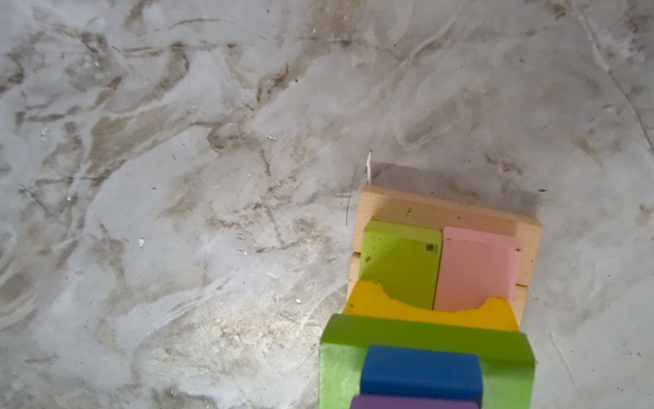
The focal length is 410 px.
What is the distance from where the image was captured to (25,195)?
0.725 ft

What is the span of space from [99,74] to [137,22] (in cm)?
2.7

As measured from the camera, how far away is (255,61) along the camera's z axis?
180 mm

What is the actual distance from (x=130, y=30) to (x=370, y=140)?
0.106 metres

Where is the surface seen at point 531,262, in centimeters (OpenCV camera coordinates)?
(8.2, 2.2, 15.1)

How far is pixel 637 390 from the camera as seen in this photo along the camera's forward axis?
162 mm

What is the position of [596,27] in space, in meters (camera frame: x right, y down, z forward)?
(0.103, -0.064, 0.141)

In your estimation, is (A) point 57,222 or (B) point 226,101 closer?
(B) point 226,101

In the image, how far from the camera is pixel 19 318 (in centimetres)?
23.7

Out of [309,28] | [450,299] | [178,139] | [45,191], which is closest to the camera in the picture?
[450,299]

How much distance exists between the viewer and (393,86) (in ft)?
0.547

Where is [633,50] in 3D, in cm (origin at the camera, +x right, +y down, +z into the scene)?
(11.8, -5.6, 13.9)

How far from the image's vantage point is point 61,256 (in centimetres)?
22.3

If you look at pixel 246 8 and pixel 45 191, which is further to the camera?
pixel 45 191

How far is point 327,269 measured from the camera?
7.48 inches

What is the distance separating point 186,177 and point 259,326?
7.2cm

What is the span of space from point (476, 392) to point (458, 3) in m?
0.132

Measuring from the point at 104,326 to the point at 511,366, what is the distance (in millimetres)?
199

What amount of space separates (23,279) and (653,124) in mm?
293

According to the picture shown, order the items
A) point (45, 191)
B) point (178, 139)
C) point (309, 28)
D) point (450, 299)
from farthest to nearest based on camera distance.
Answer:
point (45, 191) → point (178, 139) → point (309, 28) → point (450, 299)

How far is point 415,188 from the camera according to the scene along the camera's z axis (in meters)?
0.172

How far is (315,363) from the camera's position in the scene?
0.201m

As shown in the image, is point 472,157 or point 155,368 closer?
point 472,157
